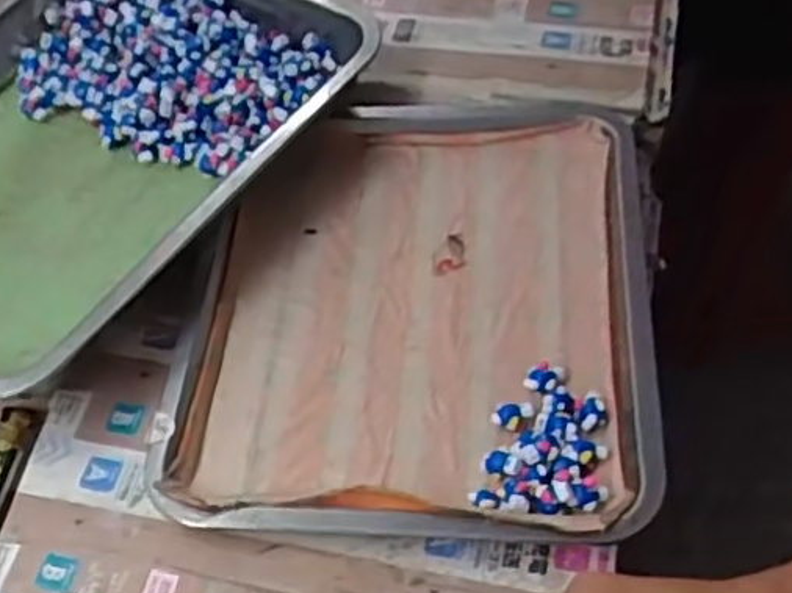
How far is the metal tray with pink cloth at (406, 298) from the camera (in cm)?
55.3
